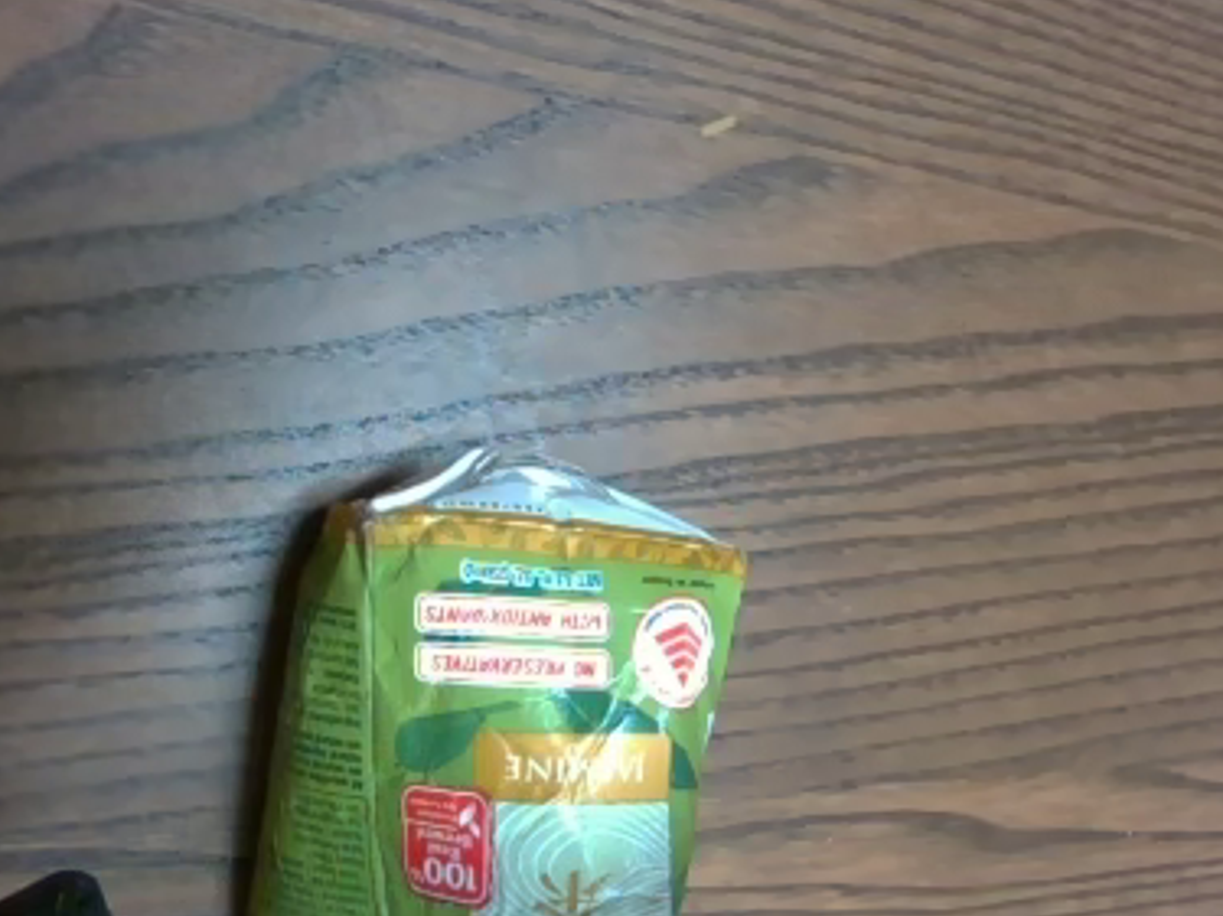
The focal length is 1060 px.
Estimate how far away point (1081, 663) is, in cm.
23.3
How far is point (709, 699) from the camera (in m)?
0.144
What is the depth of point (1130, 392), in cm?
23.6
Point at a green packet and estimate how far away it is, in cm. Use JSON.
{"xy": [513, 624], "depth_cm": 13.1}
